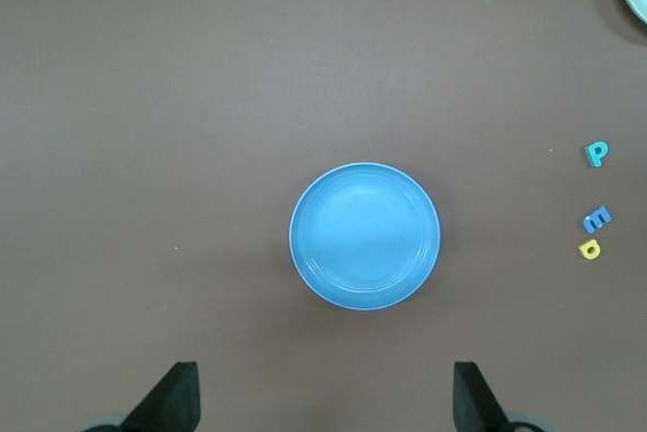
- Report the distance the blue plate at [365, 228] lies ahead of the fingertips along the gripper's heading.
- 41.8 centimetres
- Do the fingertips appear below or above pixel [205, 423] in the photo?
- above
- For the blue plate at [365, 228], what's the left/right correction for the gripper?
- 2.4 centimetres to the right
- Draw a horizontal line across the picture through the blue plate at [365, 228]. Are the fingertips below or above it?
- below
